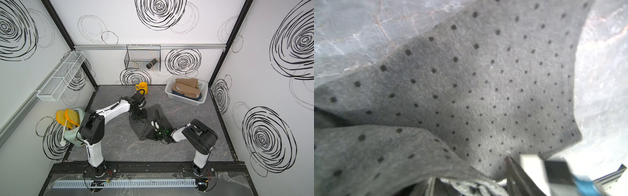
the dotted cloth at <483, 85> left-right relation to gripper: right
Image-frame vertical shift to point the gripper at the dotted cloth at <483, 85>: up
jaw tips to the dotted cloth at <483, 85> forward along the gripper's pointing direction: 70 millimetres
